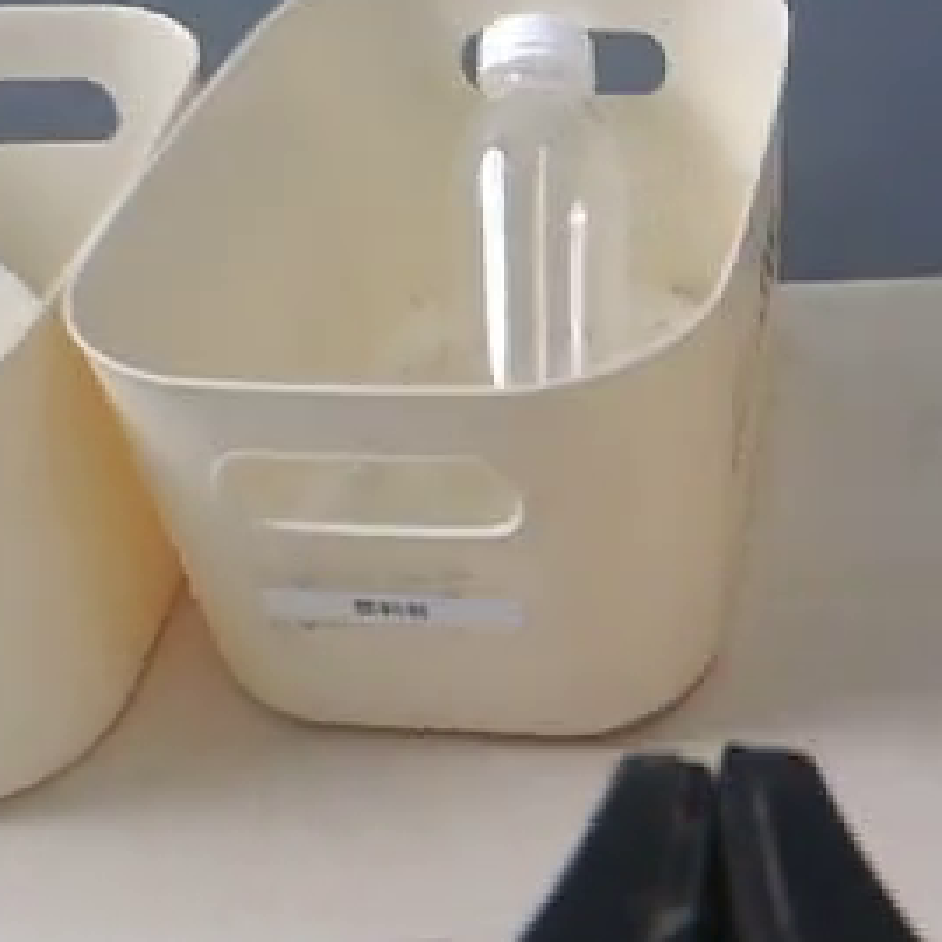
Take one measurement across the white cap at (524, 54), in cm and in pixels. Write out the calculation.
Physical size: about 4.0 cm
Endpoints: (478, 54), (593, 54)
Size in the image = 593 - 478 = 115 px
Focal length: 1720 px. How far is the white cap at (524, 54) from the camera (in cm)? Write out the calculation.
Distance from the camera = focal length * physical size / size in the image = 1720 * 4.0 / 115 = 59.8 cm
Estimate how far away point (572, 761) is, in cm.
50.0
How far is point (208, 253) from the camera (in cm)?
52.7
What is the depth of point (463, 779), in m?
0.498
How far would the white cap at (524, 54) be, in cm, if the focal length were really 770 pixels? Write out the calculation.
Distance from the camera = focal length * physical size / size in the image = 770 * 4.0 / 115 = 26.8 cm
